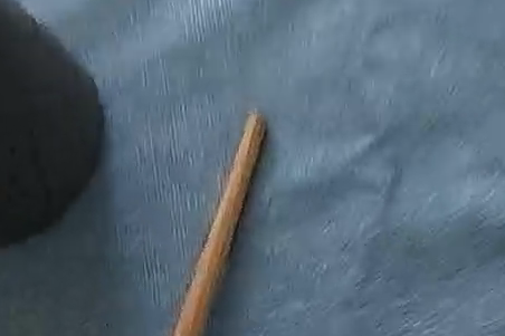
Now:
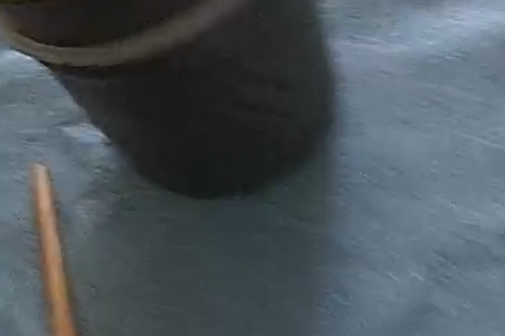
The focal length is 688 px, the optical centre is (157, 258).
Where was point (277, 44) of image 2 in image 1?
out of view
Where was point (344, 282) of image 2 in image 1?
[143, 290]
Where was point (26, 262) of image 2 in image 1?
out of view
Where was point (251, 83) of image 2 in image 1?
out of view
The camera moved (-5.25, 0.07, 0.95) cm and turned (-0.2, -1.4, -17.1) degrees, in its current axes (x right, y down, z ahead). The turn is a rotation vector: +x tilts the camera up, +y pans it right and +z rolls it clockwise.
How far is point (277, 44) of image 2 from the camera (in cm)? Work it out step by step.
Same point in image 1: out of view, so can't triangulate
Depth ≈ 15.3 cm
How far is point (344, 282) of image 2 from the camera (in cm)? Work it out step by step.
Same point in image 1: (143, 290)
Lens distortion: too large to triangulate
Depth ≈ 18.2 cm
